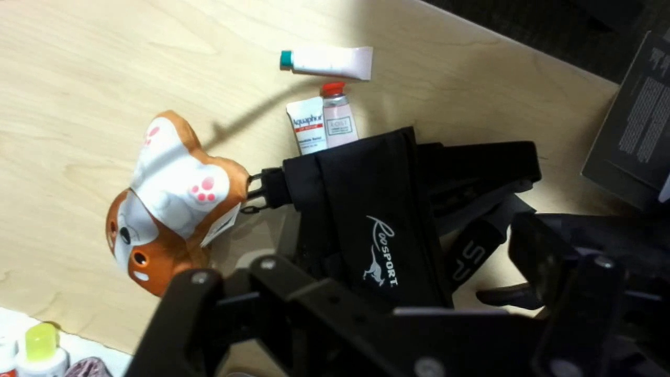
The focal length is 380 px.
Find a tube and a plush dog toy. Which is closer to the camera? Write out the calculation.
Tube: at (343, 62), depth ≈ 28.8 cm
Plush dog toy: at (175, 210), depth ≈ 26.1 cm
Depths: 26.1 < 28.8
Closer to the camera: plush dog toy
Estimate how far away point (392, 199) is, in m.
0.280
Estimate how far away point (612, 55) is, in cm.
98.9
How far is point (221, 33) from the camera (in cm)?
29.6
